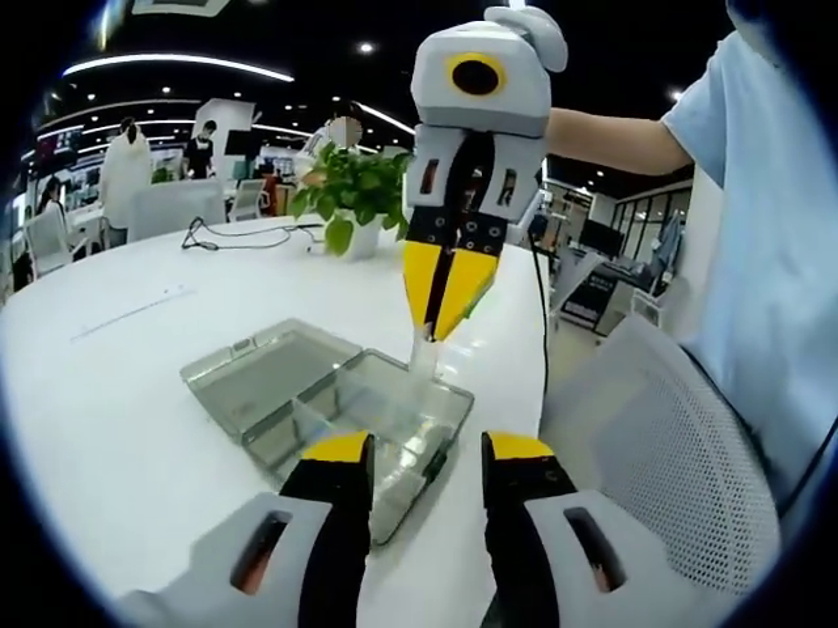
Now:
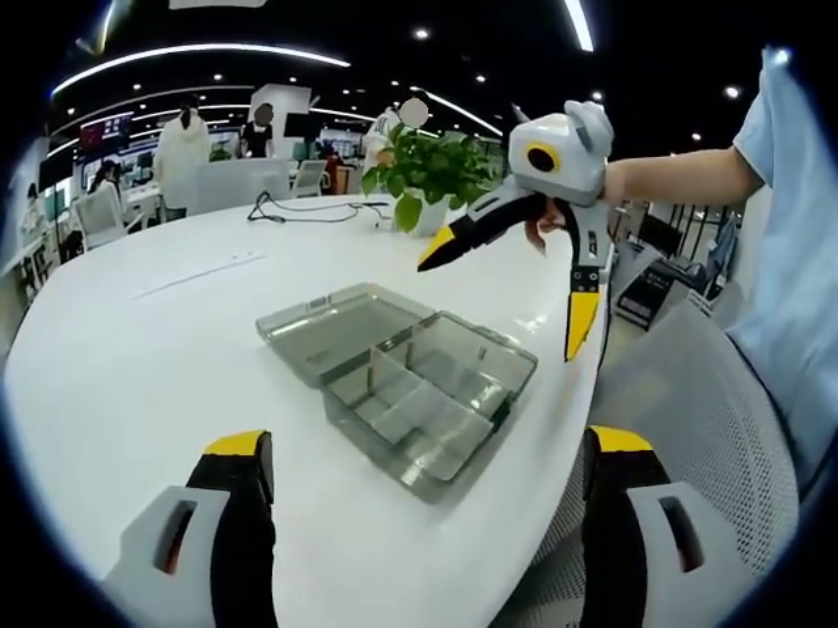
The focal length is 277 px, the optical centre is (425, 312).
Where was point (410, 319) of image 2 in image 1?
[337, 359]
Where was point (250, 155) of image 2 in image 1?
[192, 174]
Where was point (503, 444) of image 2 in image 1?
[445, 488]
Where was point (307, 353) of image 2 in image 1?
[232, 405]
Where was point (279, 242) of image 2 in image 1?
[211, 272]
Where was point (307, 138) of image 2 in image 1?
[247, 155]
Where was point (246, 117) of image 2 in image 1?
[190, 133]
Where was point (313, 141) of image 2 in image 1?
[253, 160]
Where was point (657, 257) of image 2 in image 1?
[600, 260]
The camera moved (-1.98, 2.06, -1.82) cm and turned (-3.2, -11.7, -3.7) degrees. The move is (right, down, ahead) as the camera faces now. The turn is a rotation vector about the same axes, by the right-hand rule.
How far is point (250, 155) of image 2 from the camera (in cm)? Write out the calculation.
Match in image 1: (192, 174)
Lens distortion: too large to triangulate
Depth by eye ≈ 255.7 cm
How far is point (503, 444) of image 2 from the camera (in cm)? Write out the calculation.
Match in image 1: (445, 488)
Lens distortion: too large to triangulate
Depth by eye ≈ 20.8 cm
